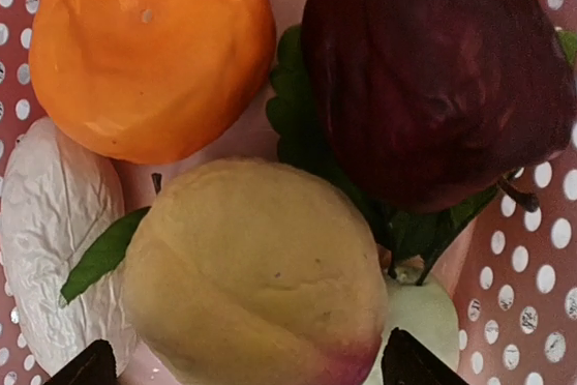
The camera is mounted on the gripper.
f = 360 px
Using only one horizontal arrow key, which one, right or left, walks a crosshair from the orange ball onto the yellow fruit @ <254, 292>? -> Right
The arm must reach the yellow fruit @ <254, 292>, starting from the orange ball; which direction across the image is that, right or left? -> Right
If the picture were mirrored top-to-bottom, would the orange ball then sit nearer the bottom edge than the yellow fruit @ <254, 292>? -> Yes
